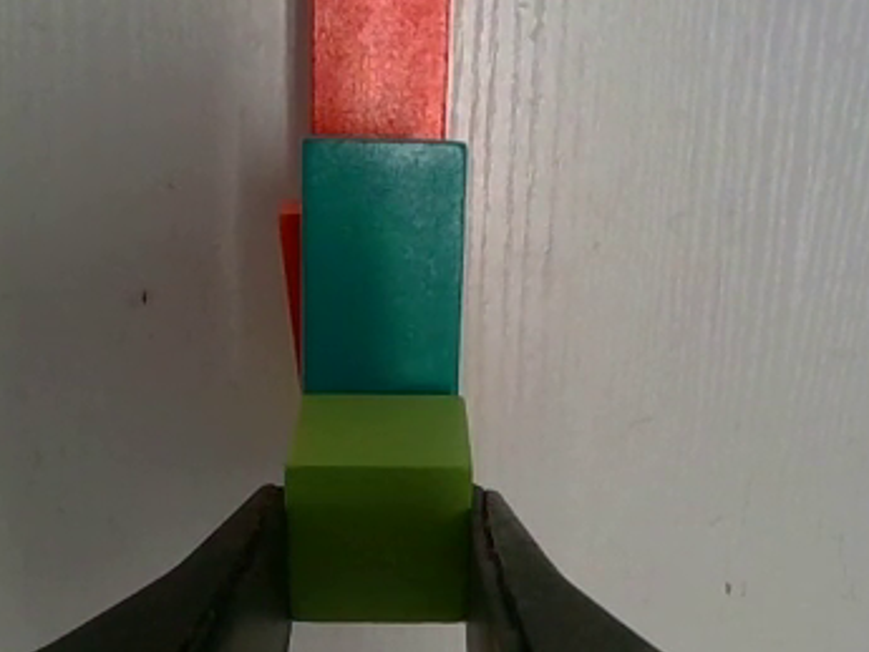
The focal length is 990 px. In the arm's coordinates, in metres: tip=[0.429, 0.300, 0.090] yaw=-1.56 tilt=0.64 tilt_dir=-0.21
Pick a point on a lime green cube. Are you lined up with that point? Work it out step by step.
Lime green cube: pixel (381, 461)
Spot straight below the gripper: (382, 509)
Offset right in the picture ≈ -0.002 m
Offset up in the picture ≈ 0.012 m
Picture right, in the arm's axes = (cos(yaw), sin(yaw)) = (cos(-1.56), sin(-1.56)) = (0.011, -1.000)
Picture up, in the arm's axes = (-sin(yaw), cos(yaw)) = (1.000, 0.011)
Move = offset right * picture right + offset up * picture up = -0.002 * (0.011, -1.000) + 0.012 * (1.000, 0.011) = (0.012, 0.002) m
New position = tip + move = (0.429, 0.300) + (0.012, 0.002) = (0.441, 0.302) m
Distance to move = sqrt(0.012^2 + 0.002^2) = 0.012 m
Lined up (within 0.02 m)? 0.012 < 0.02, so yes
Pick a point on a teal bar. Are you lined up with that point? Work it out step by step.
Teal bar: pixel (386, 202)
Spot straight below the gripper: (382, 509)
Offset right in the picture ≈ 0.002 m
Offset up in the picture ≈ 0.045 m
Picture right, in the arm's axes = (cos(yaw), sin(yaw)) = (cos(-1.56), sin(-1.56)) = (0.011, -1.000)
Picture up, in the arm's axes = (-sin(yaw), cos(yaw)) = (1.000, 0.011)
Move = offset right * picture right + offset up * picture up = 0.002 * (0.011, -1.000) + 0.045 * (1.000, 0.011) = (0.045, -0.002) m
New position = tip + move = (0.429, 0.300) + (0.045, -0.002) = (0.474, 0.298) m
Distance to move = sqrt(0.045^2 + (-0.002)^2) = 0.045 m
Lined up (within 0.02 m)? 0.045 >= 0.02, so no
